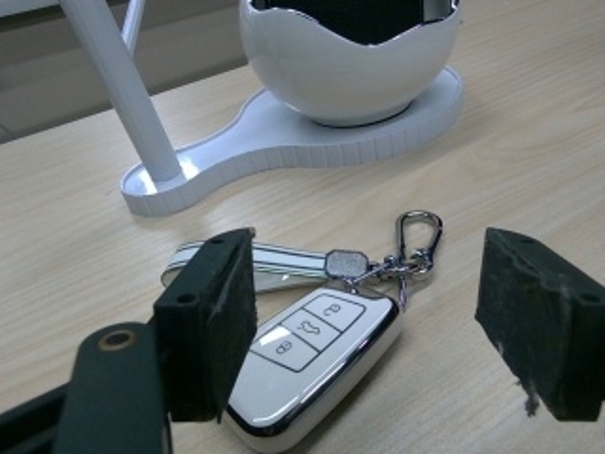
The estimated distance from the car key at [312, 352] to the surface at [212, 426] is 1.6 inches.
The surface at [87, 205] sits 11.2 inches from the camera.
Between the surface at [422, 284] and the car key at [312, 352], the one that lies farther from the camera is the surface at [422, 284].
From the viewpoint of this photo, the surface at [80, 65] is 49.1 inches away.
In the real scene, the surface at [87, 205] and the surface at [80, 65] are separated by 46.3 inches, point to point.
